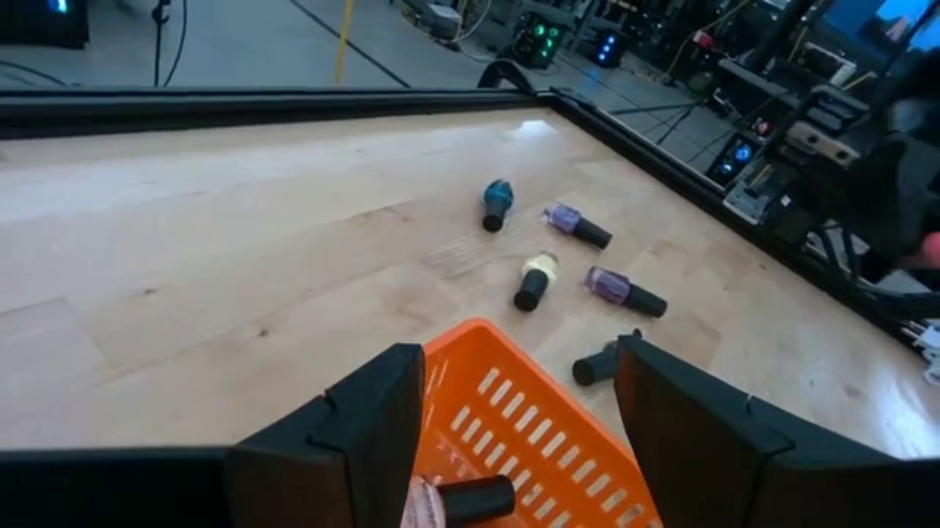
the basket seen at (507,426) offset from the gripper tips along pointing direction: 2.5 in
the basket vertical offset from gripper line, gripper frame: down 2.8 in
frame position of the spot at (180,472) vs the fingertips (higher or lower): lower
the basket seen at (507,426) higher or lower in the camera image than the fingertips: lower
